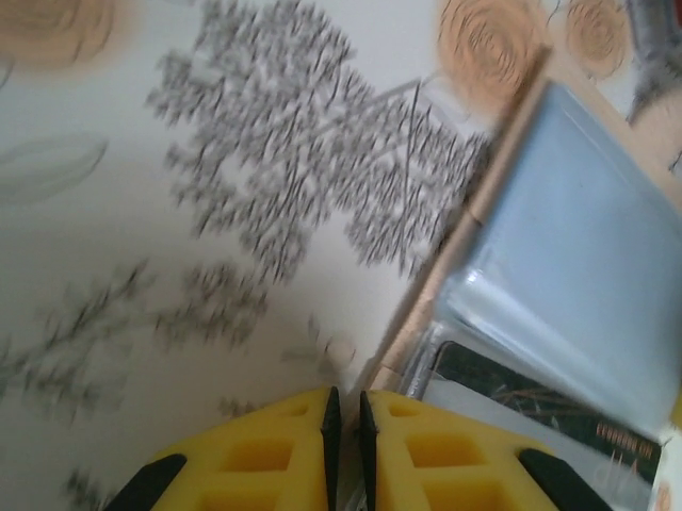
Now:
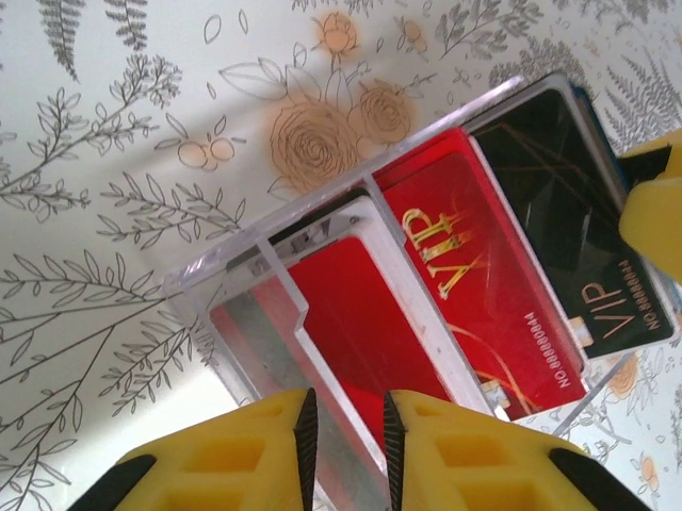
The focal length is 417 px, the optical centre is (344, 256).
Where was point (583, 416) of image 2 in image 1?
out of view
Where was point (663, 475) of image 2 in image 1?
out of view
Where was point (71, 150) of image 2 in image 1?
out of view
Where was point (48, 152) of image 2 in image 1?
out of view
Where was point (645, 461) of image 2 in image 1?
out of view
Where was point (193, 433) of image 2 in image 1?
on the gripper
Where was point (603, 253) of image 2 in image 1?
moved
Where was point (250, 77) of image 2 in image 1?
out of view
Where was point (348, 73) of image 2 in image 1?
out of view
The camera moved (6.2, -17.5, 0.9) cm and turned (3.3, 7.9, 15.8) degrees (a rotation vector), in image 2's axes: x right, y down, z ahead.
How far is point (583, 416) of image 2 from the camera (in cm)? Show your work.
Match in image 1: out of view, so can't triangulate
Depth ≈ 22.2 cm
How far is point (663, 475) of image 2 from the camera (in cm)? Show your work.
Match in image 1: out of view, so can't triangulate
Depth ≈ 25.2 cm
